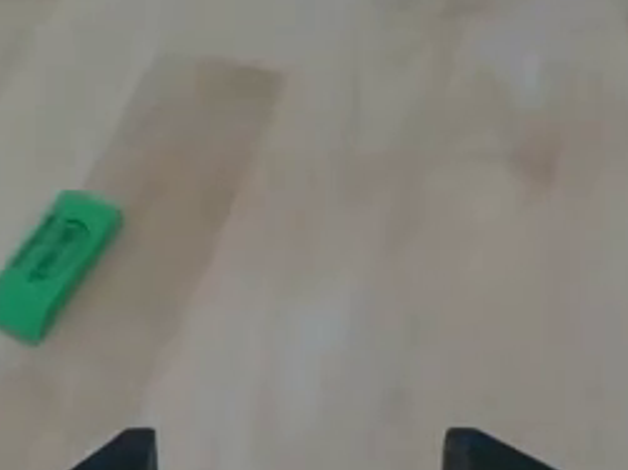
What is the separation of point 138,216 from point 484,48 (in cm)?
13.9

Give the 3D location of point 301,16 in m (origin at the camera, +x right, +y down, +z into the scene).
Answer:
(-0.006, -0.079, 0.309)

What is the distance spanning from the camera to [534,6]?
318 millimetres

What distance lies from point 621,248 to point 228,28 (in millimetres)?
155

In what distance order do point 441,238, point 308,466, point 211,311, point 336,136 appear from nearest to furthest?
point 308,466 → point 211,311 → point 441,238 → point 336,136

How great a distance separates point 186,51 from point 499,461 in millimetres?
232

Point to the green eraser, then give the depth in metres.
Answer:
[51,266], 0.229 metres

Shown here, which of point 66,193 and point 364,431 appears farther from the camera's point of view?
point 66,193

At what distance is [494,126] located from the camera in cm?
28.0

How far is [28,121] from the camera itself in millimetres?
272

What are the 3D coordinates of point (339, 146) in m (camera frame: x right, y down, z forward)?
(0.007, -0.028, 0.271)

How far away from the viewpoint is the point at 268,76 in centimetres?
28.9

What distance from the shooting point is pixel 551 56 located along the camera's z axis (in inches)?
11.87

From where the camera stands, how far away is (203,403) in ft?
0.697

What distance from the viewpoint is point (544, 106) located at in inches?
11.29

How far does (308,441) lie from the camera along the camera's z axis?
0.683 ft

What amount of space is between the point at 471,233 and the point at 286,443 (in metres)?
0.089

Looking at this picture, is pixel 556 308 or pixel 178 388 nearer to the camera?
pixel 178 388
